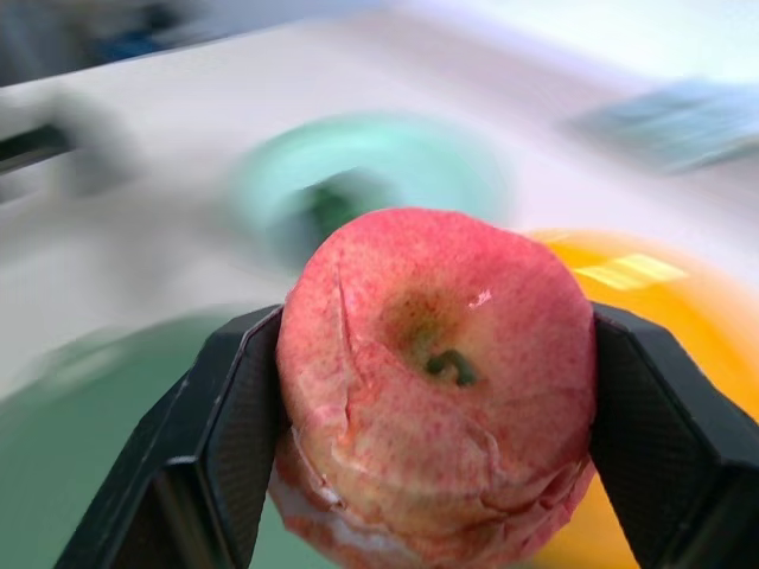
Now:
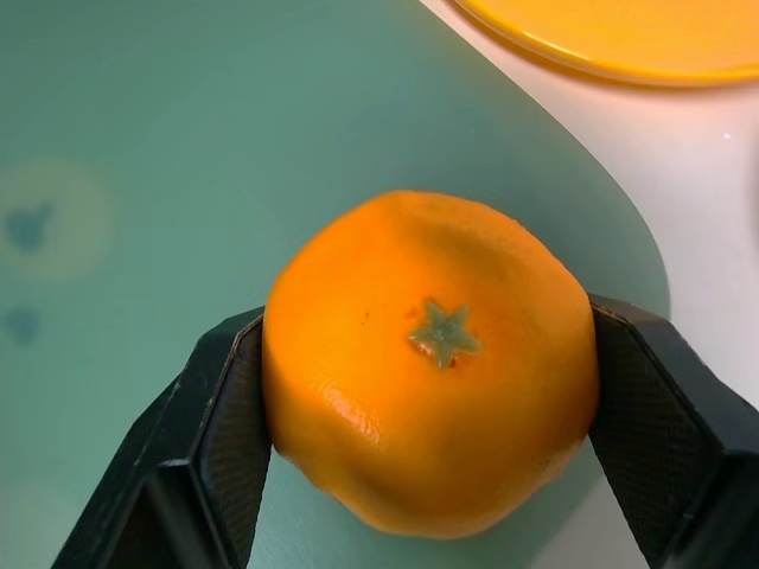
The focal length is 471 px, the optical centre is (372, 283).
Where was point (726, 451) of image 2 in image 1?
on the gripper
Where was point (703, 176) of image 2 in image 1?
out of view
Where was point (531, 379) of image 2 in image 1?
moved
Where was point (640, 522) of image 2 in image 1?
on the gripper
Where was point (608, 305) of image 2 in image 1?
on the gripper
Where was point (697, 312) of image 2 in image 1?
out of view
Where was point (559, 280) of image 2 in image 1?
moved
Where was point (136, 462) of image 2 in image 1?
on the gripper
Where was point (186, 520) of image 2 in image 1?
on the gripper
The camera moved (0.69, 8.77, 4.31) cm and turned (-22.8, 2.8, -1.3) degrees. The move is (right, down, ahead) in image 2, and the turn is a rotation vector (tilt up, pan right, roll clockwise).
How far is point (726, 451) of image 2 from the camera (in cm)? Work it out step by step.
Same point in image 1: it moves with the camera, so can't triangulate
Depth ≈ 5.6 cm
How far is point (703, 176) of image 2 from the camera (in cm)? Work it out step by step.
Same point in image 1: out of view, so can't triangulate
Depth ≈ 16.8 cm
